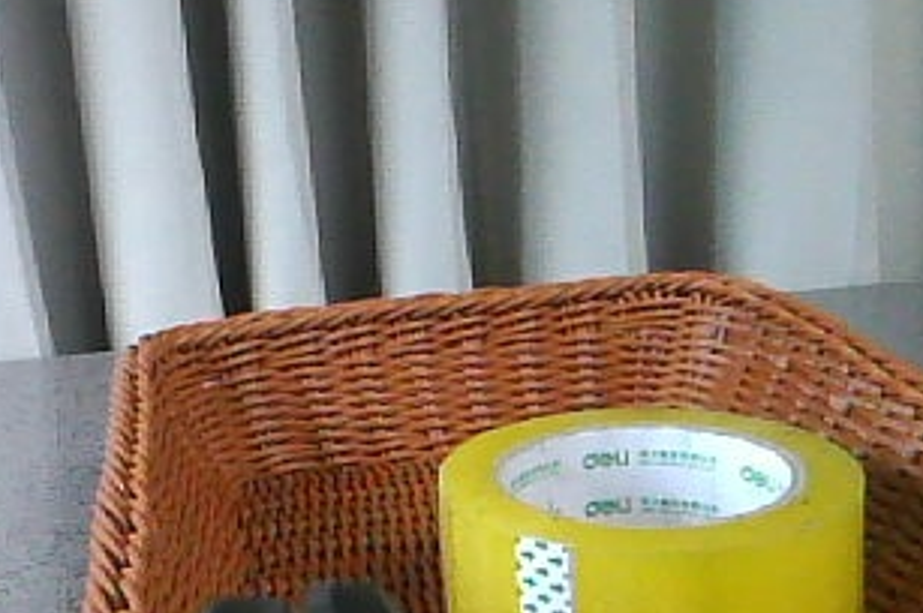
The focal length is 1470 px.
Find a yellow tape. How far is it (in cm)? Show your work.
Location: (650, 563)
Edges: (446, 570), (861, 570)
Span in the image = 861 - 446 = 415 px
Real span ≈ 10.2 cm
Distance = focal length * real span / span in the image = 1470 * 10.2 / 415 = 36.1 cm
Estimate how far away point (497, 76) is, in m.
0.780
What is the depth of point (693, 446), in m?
0.428
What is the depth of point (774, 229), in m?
0.791
